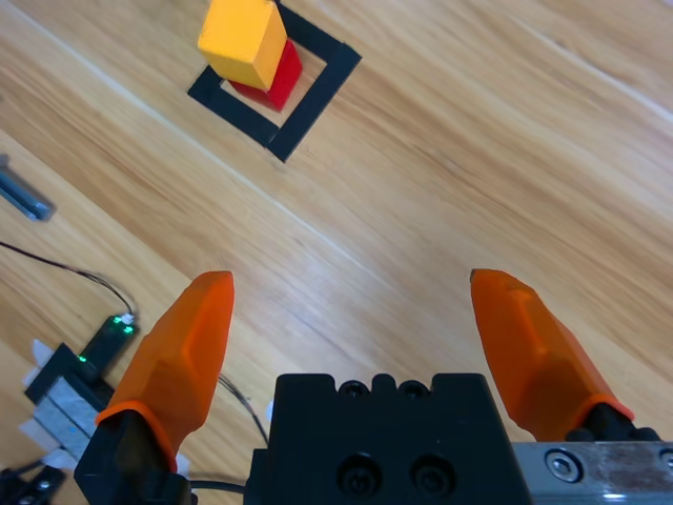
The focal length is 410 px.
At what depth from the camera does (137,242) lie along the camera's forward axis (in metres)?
0.336

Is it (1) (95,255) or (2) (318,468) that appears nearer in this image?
(2) (318,468)

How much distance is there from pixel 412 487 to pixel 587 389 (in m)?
0.053

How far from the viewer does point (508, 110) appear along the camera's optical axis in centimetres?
30.6

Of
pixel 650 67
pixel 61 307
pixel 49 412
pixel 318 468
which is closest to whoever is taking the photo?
pixel 318 468

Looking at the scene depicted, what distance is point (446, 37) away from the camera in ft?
1.024

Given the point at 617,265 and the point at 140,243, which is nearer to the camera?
the point at 617,265

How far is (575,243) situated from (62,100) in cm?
42.8

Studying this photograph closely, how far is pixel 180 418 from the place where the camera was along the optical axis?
0.099 meters

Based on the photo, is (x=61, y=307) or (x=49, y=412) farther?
(x=61, y=307)

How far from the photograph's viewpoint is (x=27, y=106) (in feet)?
1.146

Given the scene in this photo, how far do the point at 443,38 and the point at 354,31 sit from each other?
6.8 cm

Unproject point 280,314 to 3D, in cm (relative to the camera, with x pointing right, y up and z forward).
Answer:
(-4.4, -4.1, 32.2)

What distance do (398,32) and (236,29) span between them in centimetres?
13.4

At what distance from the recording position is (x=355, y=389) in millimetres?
84

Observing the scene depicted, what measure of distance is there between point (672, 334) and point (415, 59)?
274mm

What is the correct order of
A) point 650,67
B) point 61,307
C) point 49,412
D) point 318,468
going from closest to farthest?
point 318,468 → point 650,67 → point 49,412 → point 61,307

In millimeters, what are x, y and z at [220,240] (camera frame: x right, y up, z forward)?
(-92, 17, 328)

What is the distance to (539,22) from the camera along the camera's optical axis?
30.4 cm

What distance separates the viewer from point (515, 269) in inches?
11.93

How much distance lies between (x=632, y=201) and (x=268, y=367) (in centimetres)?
29.6

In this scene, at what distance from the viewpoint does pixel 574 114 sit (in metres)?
0.300

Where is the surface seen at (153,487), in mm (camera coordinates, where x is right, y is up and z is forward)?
(-35, -44, 79)
